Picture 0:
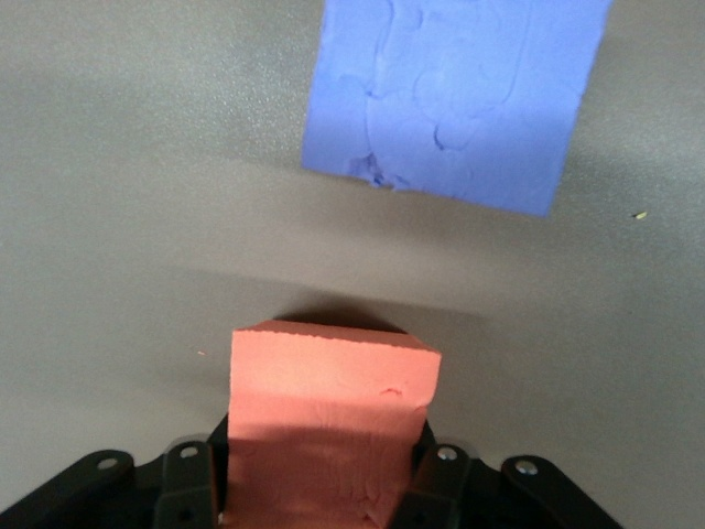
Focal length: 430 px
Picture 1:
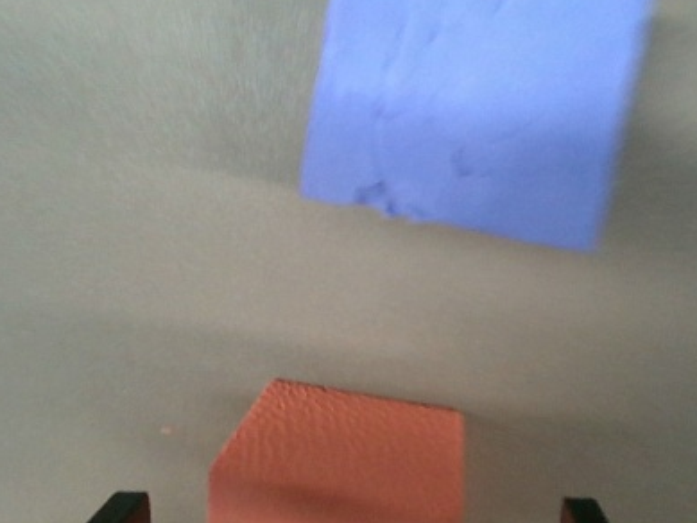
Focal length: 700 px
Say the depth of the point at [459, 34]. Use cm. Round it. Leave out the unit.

14

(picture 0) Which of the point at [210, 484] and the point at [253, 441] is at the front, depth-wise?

point at [210, 484]

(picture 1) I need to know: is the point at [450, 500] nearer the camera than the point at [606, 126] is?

no

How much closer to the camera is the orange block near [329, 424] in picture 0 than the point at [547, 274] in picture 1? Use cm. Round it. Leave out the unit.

9

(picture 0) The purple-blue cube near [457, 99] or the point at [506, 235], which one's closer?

purple-blue cube near [457, 99]

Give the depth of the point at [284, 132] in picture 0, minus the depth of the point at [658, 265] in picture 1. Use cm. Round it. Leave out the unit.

-4

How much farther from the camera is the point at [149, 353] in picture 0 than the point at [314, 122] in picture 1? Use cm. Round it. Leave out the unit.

4

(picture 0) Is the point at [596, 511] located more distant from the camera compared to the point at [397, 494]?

no

